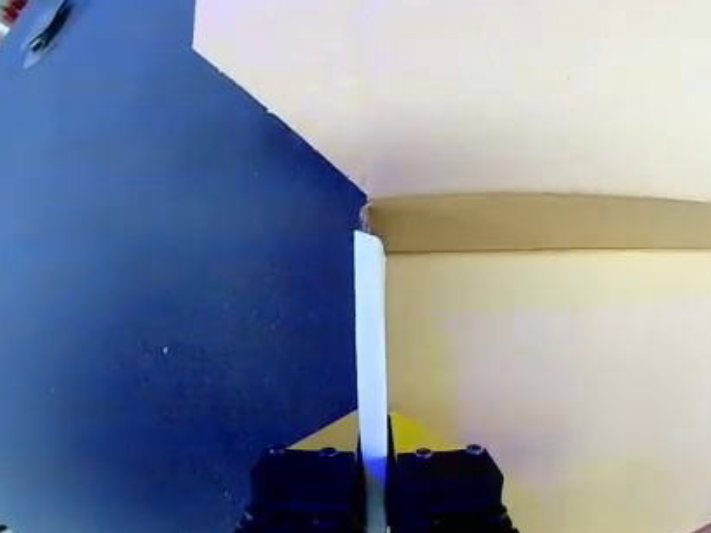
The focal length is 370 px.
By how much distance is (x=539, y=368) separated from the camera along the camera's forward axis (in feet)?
0.344

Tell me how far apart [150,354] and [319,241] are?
3.35 inches

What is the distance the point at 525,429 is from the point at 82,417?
19.8cm

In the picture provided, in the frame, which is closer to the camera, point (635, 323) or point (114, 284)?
point (635, 323)

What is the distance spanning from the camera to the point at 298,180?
130 mm

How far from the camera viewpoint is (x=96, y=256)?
0.145 meters

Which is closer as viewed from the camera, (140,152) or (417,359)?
(417,359)

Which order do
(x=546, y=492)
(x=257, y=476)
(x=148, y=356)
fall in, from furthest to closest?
(x=148, y=356) > (x=546, y=492) > (x=257, y=476)

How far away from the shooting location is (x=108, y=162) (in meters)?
0.152

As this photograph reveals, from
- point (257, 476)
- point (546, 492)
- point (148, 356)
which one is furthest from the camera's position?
point (148, 356)

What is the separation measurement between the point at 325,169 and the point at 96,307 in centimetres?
12.3

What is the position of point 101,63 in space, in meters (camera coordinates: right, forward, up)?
(-0.168, 0.171, 0.134)

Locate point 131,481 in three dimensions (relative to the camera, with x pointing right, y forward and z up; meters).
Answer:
(-0.107, 0.127, -0.099)

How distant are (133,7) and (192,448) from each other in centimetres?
28.0

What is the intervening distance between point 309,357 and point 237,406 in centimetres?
3.4

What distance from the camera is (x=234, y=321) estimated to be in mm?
127

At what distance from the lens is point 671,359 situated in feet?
0.324

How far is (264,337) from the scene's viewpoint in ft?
0.407

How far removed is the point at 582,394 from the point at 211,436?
0.136 meters

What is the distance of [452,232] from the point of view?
0.108 metres

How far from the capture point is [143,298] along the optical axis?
0.136 meters

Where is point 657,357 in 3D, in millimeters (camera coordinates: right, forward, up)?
(112, 100, -33)

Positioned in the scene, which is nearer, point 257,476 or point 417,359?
point 257,476
